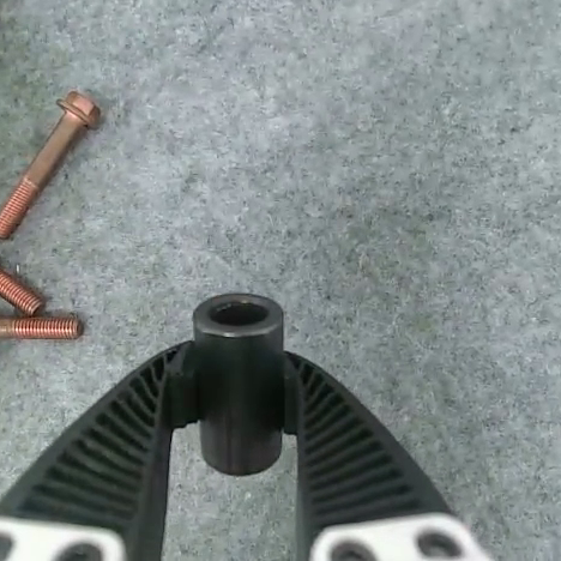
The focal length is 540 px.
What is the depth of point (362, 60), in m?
0.257
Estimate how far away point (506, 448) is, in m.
0.216
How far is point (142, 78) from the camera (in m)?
0.264
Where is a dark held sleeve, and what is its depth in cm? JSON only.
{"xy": [239, 406], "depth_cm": 11.9}
